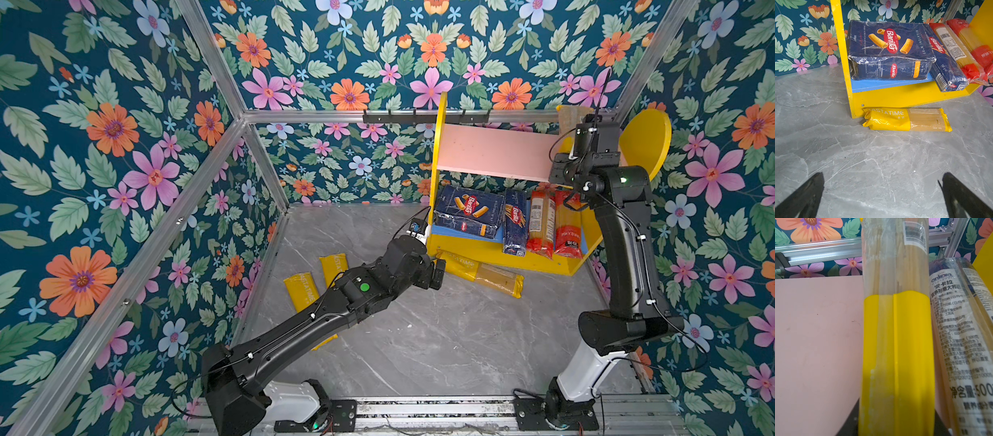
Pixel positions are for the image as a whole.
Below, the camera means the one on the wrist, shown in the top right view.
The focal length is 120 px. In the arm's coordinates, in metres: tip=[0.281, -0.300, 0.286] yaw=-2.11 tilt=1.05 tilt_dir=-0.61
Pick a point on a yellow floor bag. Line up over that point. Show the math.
Yellow floor bag: pixel (906, 120)
Where the gripper would land: (869, 191)
Error right in the image ≈ 0.109 m
Error up in the image ≈ 0.183 m
Image right, in the arm's axes = (cos(yaw), sin(yaw)) = (cos(-2.11), sin(-2.11)) = (-0.513, -0.858)
Image up, in the arm's axes = (-sin(yaw), cos(yaw)) = (0.858, -0.513)
Move = error right × image right + error up × image up = 0.109 × (-0.513, -0.858) + 0.183 × (0.858, -0.513) = (0.101, -0.187) m
Goal = tip + move = (0.281, -0.300) + (0.101, -0.187) = (0.382, -0.487) m
Length of the move = √(0.101² + (-0.187)²) = 0.213 m
Lined up to begin with (within 0.02 m)? 0.213 ≥ 0.02, so no
